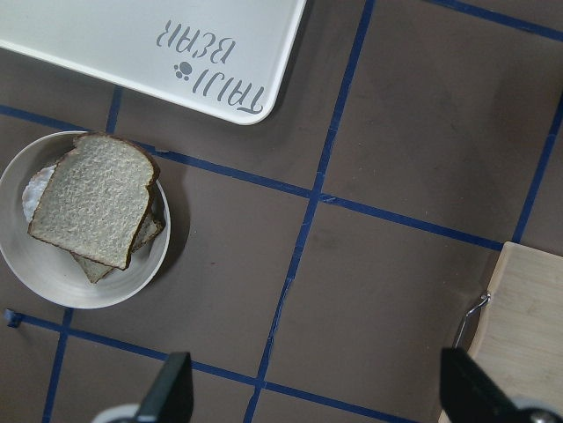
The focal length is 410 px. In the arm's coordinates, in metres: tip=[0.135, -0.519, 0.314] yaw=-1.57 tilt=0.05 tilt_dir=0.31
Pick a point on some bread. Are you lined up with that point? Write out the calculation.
Bread: at (91, 211)
Going straight down, the gripper lands at: (298, 244)
Error right in the image ~ -0.222 m
Error up in the image ~ 0.045 m
Image right, in the arm's axes = (cos(yaw), sin(yaw)) = (cos(-1.57), sin(-1.57)) = (0.001, -1.000)
Image up, in the arm's axes = (-sin(yaw), cos(yaw)) = (1.000, 0.001)
Move = error right * image right + error up * image up = -0.222 * (0.001, -1.000) + 0.045 * (1.000, 0.001) = (0.045, 0.222) m
Target = tip + move = (0.135, -0.519) + (0.045, 0.222) = (0.180, -0.297) m
Length of the move = sqrt(0.045**2 + 0.222**2) = 0.227 m
Lined up (within 0.02 m)? 0.227 >= 0.02, so no
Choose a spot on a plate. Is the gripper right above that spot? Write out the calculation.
Plate: at (46, 268)
Going straight down, the gripper lands at: (298, 244)
Error right in the image ~ -0.297 m
Error up in the image ~ -0.023 m
Image right, in the arm's axes = (cos(yaw), sin(yaw)) = (cos(-1.57), sin(-1.57)) = (0.001, -1.000)
Image up, in the arm's axes = (-sin(yaw), cos(yaw)) = (1.000, 0.001)
Move = error right * image right + error up * image up = -0.297 * (0.001, -1.000) + (-0.023) * (1.000, 0.001) = (-0.023, 0.297) m
Target = tip + move = (0.135, -0.519) + (-0.023, 0.297) = (0.112, -0.222) m
Length of the move = sqrt((-0.023)**2 + 0.297**2) = 0.298 m
Lined up (within 0.02 m)? 0.298 >= 0.02, so no
